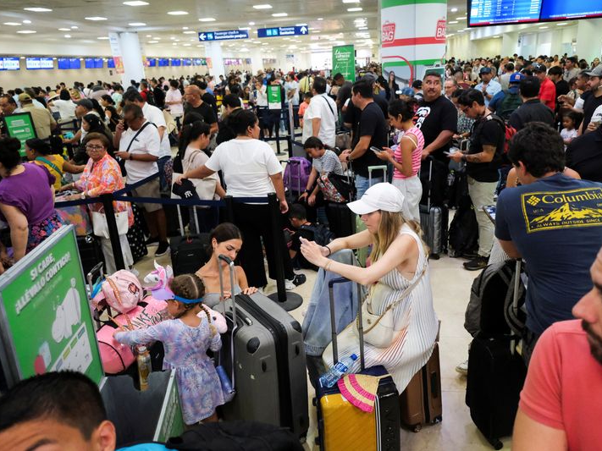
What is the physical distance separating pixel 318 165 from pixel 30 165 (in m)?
2.75

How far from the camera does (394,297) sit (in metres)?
2.58

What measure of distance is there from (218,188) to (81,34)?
73.0 ft

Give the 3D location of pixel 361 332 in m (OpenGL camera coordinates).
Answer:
(0.33, -0.57, -2.43)

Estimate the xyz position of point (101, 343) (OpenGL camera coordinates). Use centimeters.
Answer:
(-117, -69, -272)

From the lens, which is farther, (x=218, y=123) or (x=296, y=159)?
(x=218, y=123)

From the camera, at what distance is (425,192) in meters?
5.05

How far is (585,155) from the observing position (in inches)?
125

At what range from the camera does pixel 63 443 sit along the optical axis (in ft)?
3.69

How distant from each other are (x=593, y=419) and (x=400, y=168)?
3.62m

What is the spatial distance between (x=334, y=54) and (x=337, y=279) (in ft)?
37.5

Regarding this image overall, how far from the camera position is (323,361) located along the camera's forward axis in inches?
108

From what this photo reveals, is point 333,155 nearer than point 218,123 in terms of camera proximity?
Yes

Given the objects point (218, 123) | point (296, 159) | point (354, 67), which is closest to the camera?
point (296, 159)

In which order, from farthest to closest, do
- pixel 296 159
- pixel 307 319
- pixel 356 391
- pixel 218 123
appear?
pixel 218 123 → pixel 296 159 → pixel 307 319 → pixel 356 391

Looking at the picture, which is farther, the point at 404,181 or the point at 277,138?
the point at 277,138

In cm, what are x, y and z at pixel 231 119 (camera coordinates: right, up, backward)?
(-60, 91, -396)

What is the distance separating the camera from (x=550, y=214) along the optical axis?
207cm

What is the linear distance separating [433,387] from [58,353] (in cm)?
206

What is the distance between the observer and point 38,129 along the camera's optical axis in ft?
28.3

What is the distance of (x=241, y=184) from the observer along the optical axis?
413 cm

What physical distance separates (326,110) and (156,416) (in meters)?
5.47

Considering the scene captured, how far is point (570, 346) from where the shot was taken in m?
1.09
